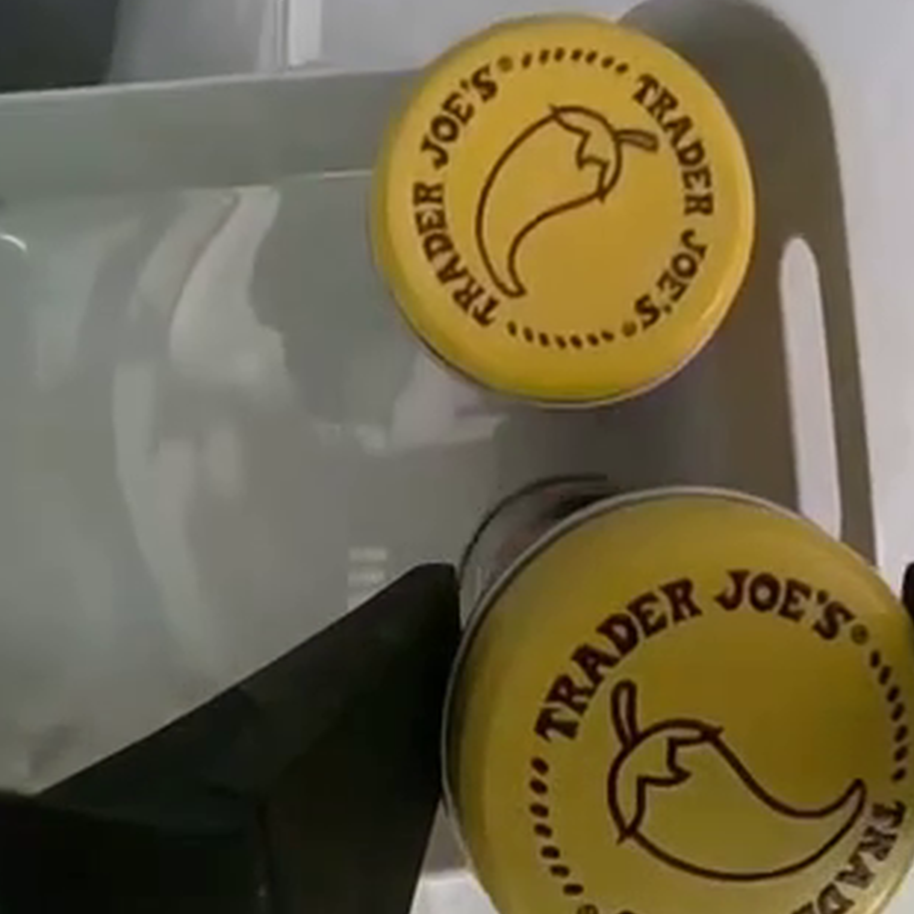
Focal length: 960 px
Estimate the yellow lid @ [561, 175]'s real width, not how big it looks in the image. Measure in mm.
48
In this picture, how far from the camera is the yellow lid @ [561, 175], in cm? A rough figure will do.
12
